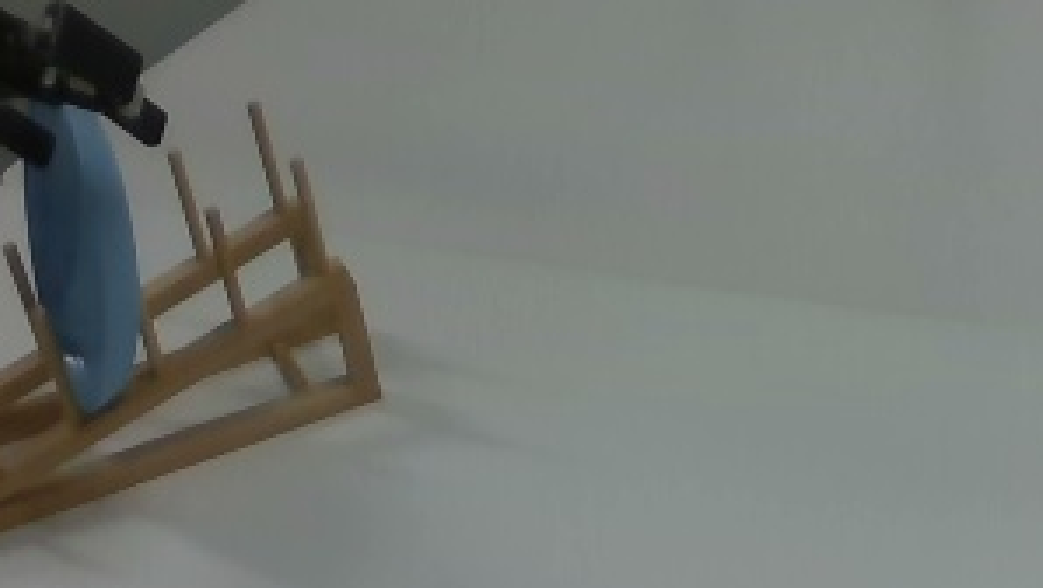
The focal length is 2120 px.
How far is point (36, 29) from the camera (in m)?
1.093
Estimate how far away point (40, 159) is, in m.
1.215
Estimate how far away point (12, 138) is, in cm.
119.8
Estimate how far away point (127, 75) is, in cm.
112.2
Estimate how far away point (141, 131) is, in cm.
116.2
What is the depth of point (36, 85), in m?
1.120
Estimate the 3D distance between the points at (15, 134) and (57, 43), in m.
0.132
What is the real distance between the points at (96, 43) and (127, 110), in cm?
5.0
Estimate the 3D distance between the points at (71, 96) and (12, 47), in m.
0.044
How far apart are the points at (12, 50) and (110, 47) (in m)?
0.050
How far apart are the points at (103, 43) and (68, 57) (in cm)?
2.5
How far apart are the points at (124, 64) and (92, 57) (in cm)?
2.4
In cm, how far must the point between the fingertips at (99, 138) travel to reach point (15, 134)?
4.8
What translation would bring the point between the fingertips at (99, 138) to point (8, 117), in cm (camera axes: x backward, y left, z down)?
0.1, 5.1, -1.2
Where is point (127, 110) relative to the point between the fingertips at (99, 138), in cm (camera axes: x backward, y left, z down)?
5.2, -2.8, -0.9
